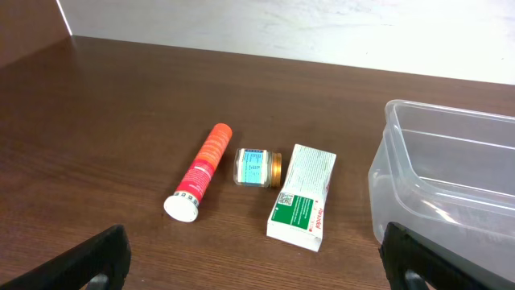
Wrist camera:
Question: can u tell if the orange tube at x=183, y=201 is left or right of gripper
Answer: left

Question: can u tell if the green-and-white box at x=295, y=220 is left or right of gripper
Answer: right

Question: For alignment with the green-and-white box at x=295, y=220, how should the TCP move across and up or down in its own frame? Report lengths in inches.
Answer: 1.4 in right and 3.8 in down

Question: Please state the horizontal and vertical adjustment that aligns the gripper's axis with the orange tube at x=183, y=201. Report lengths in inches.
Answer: 2.9 in left and 3.5 in down

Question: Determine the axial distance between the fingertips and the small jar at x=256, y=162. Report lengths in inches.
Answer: 6.9 in

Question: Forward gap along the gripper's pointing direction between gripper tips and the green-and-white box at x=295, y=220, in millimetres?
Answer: 116 mm

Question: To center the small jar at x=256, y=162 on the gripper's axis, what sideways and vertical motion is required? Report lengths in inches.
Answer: 0.1 in left and 2.7 in down

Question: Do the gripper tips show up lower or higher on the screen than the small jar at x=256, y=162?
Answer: lower

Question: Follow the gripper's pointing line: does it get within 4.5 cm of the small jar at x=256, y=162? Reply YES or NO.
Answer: NO

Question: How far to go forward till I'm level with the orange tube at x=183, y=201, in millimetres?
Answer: 132 mm

